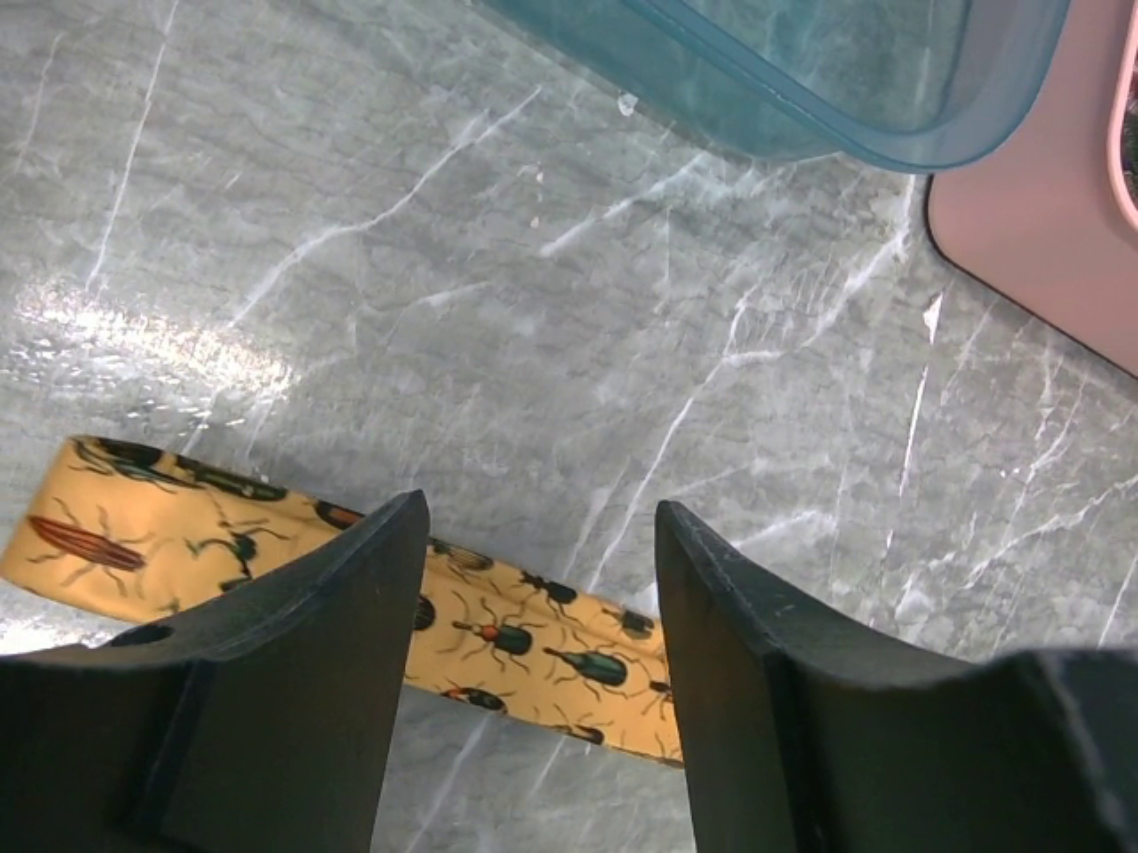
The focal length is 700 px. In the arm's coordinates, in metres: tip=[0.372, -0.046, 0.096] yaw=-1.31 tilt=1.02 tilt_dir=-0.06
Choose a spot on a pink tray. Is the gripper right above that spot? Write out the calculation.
Pink tray: at (1037, 221)
Going straight down, the gripper lands at: (434, 499)
Offset right in the image ≈ 0.224 m
Offset up in the image ≈ 0.110 m
Image right, in the arm's axes = (cos(yaw), sin(yaw)) = (cos(-1.31), sin(-1.31)) = (0.258, -0.966)
Image up, in the arm's axes = (-sin(yaw), cos(yaw)) = (0.966, 0.258)
Move = offset right × image right + offset up × image up = 0.224 × (0.258, -0.966) + 0.110 × (0.966, 0.258) = (0.164, -0.188) m
New position = tip + move = (0.372, -0.046) + (0.164, -0.188) = (0.536, -0.234) m
Distance to move = √(0.164² + (-0.188)²) = 0.249 m
Lined up (within 0.02 m)? 0.249 ≥ 0.02, so no
